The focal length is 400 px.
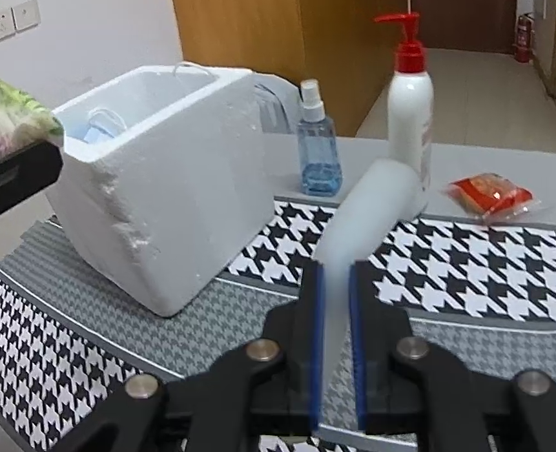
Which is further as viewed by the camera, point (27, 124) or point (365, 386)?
point (27, 124)

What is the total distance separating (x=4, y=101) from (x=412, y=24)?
305 mm

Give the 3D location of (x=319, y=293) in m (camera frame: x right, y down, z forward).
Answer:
(0.011, 0.018, 0.105)

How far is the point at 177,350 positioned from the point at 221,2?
1453 mm

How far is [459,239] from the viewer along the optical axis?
1.149ft

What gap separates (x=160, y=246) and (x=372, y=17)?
7.646 feet

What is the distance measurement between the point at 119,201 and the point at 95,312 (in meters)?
0.15

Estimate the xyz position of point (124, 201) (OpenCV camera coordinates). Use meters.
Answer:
(-0.108, -0.014, 0.264)

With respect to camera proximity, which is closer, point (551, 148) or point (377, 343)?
point (377, 343)

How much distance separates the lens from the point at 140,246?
11.30 inches

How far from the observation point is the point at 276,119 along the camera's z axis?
1.37 metres

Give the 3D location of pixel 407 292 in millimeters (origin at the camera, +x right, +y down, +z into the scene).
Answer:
(106, 57, 317)

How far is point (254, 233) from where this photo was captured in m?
0.41

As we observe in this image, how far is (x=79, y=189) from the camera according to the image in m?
0.28

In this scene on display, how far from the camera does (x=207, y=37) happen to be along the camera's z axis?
150.9cm

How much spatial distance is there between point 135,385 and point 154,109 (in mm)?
404

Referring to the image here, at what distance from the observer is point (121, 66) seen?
1.32 metres

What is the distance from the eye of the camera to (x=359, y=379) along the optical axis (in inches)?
3.15

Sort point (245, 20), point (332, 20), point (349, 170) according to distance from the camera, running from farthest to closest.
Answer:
point (332, 20) > point (245, 20) > point (349, 170)

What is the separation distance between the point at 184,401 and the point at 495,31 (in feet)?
12.97

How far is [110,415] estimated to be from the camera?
0.07 m

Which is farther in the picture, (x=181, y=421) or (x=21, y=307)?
(x=21, y=307)

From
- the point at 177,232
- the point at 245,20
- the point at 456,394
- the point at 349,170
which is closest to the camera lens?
the point at 456,394
